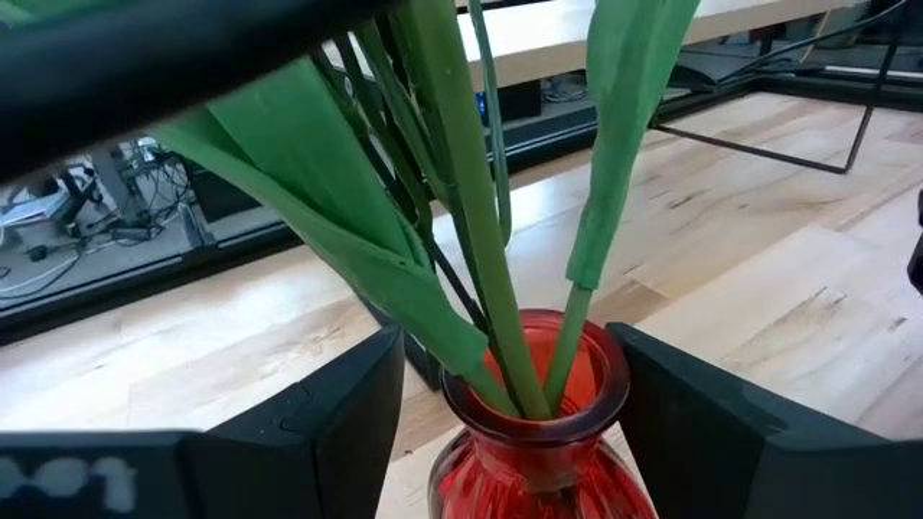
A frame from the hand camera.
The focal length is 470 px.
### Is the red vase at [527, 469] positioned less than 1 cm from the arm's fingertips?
nope

